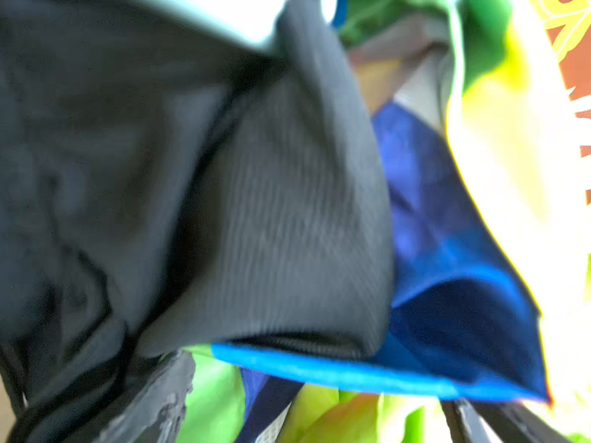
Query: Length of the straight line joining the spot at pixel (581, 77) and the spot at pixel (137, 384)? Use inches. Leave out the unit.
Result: 32.2
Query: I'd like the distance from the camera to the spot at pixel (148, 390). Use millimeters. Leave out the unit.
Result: 75
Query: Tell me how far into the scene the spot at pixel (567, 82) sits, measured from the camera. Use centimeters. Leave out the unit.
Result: 48.5
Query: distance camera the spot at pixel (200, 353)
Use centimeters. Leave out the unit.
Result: 8.3
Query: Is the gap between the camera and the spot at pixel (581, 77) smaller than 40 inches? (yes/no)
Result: yes
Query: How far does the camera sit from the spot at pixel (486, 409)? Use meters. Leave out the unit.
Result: 0.066
